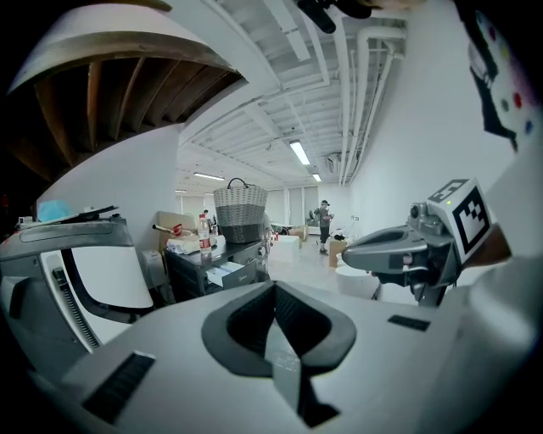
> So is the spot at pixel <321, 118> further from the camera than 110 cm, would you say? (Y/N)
Y.
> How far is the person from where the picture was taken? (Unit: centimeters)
370 cm.
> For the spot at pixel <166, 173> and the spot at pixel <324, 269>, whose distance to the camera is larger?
The spot at pixel <324, 269>.
